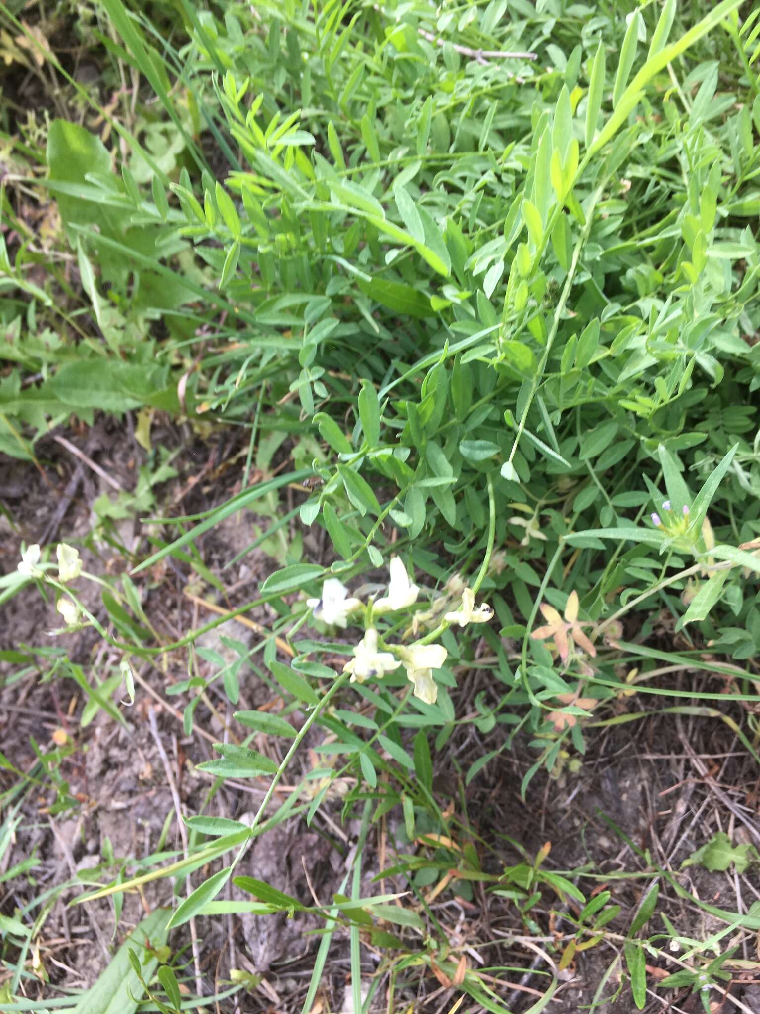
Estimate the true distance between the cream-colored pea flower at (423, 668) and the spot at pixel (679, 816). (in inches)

6.6

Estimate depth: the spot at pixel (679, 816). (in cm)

42.1

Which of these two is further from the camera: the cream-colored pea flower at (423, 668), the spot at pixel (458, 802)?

spot at pixel (458, 802)

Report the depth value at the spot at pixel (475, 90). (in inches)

16.1

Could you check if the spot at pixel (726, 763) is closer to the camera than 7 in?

no

